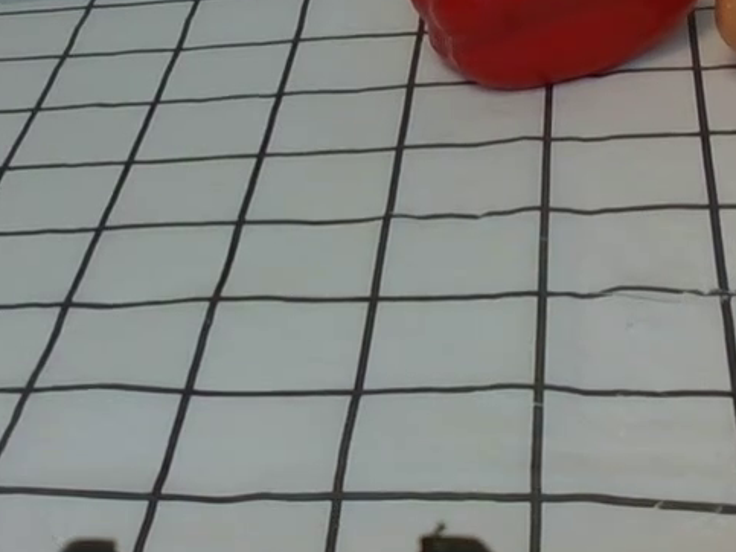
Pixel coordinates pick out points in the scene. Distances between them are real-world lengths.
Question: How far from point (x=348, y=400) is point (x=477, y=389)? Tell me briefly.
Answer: Best guess: 3.3 centimeters.

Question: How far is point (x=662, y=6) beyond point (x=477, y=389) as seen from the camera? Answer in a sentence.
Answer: The gap is 10.1 centimeters.

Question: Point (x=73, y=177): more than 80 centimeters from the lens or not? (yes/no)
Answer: No.

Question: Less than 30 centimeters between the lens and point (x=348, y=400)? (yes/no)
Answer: No.

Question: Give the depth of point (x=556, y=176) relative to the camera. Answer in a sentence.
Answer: The depth is 42.5 centimeters.

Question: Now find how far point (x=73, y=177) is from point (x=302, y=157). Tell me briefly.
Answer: Around 7.7 centimeters.

